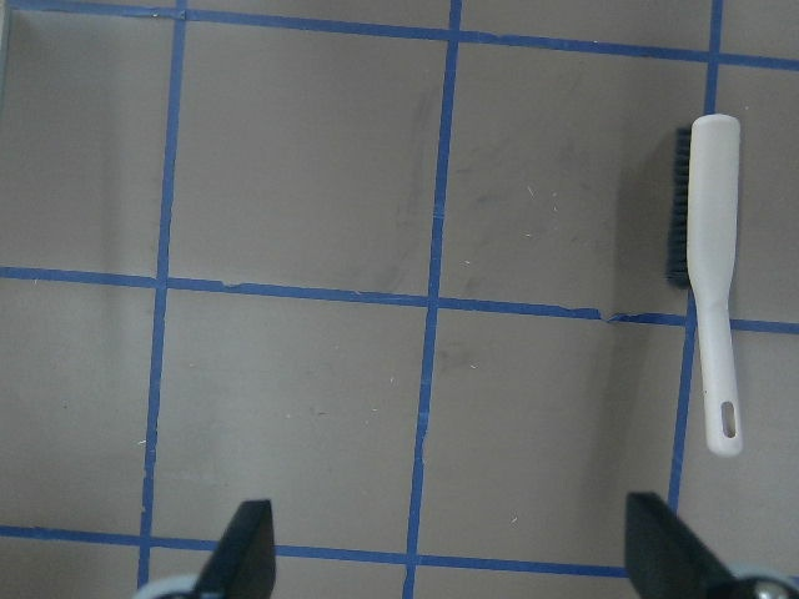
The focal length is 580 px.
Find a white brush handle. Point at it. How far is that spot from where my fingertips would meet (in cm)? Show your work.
Where the fingertips would meet: pixel (445, 510), depth ≈ 16.0 cm
White brush handle: pixel (714, 131), depth ≈ 46.8 cm
Ahead = object depth − fingertip depth = 46.8 − 16.0 = 30.8 cm
Right of the fingertips ≈ 24.2 cm
Down from the fingertips ≈ -19.5 cm
Straight-line distance = √(ahead² + right² + down²) = √(30.8² + 24.2² + (-19.5)²) = 43.8 cm
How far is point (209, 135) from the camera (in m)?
0.512
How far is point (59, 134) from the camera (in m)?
0.509
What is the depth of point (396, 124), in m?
0.514
